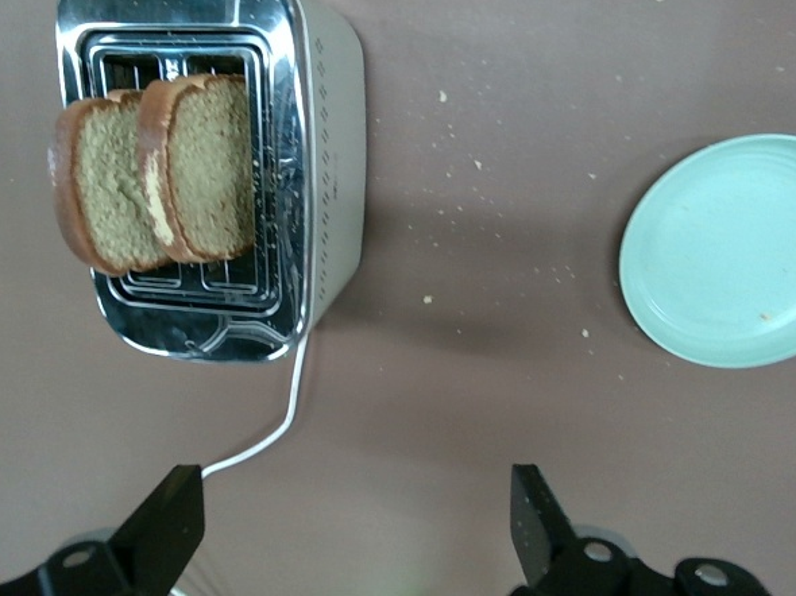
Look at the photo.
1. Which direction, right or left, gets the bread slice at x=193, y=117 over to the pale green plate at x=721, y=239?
right
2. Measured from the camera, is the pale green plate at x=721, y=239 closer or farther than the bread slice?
farther
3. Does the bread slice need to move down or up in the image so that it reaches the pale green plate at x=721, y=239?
down
